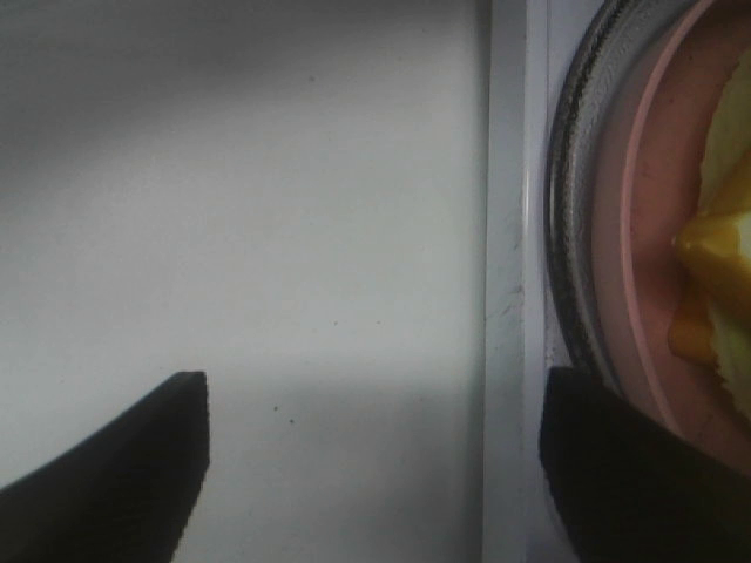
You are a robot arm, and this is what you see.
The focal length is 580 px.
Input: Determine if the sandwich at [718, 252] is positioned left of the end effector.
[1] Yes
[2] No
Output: 2
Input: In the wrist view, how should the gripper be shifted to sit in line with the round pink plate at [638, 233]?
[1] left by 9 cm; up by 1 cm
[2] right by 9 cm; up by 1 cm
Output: 2
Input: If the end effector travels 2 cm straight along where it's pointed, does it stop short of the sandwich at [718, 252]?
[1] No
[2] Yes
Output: 2
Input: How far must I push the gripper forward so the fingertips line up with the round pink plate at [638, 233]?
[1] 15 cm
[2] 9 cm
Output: 2
